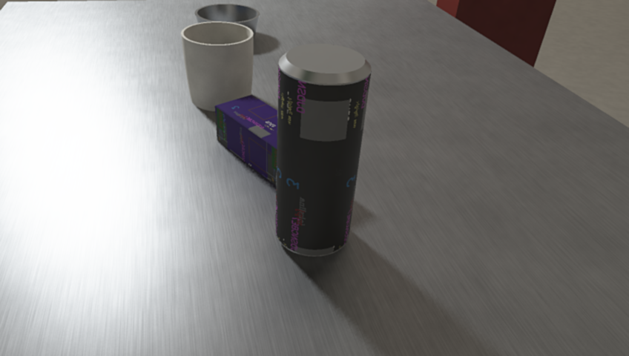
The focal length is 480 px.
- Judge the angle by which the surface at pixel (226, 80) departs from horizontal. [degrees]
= 87
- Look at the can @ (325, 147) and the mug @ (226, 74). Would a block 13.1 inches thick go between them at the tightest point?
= no
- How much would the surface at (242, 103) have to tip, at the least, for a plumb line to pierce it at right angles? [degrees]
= 0
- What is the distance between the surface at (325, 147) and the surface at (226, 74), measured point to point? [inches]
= 9.1
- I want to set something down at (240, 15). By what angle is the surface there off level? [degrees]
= 77
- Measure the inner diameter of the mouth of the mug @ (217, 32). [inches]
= 2.6
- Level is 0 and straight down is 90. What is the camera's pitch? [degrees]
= 35
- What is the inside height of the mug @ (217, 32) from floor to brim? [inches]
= 2.6
